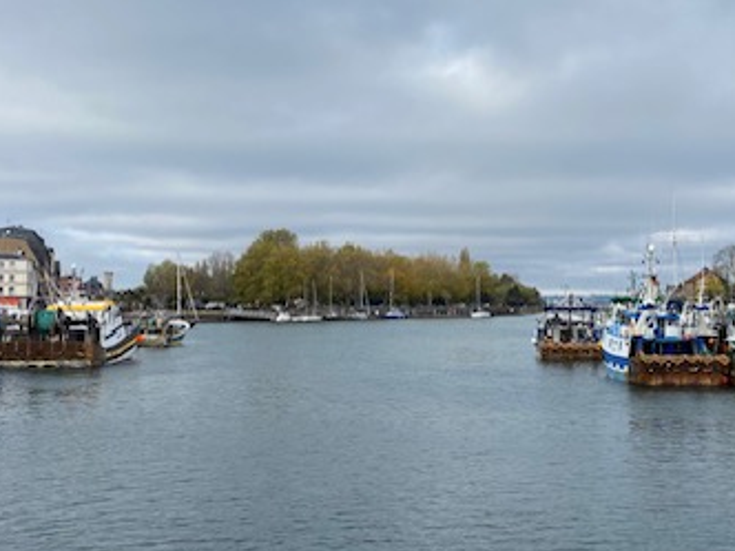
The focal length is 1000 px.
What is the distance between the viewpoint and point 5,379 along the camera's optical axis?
78416mm

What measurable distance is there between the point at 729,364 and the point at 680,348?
4.70 m

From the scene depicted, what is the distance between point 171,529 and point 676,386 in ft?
153

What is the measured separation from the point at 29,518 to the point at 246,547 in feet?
23.3

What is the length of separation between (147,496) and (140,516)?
2804 mm

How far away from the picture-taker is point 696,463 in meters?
34.8

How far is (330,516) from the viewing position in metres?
27.2

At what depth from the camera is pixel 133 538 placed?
82.7 feet

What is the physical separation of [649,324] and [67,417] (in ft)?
144

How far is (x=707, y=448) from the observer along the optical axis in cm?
3847

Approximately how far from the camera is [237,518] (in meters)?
27.1

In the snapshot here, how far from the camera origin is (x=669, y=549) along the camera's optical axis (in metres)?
22.6

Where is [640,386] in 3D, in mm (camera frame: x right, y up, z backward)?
(18363, -7448, -65647)

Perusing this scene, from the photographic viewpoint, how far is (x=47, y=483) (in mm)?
33107

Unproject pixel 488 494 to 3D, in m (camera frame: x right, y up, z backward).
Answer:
(3.64, -6.53, -29.77)

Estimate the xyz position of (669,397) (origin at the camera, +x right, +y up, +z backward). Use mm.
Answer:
(18402, -7435, -59378)

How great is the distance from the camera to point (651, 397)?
5938 centimetres
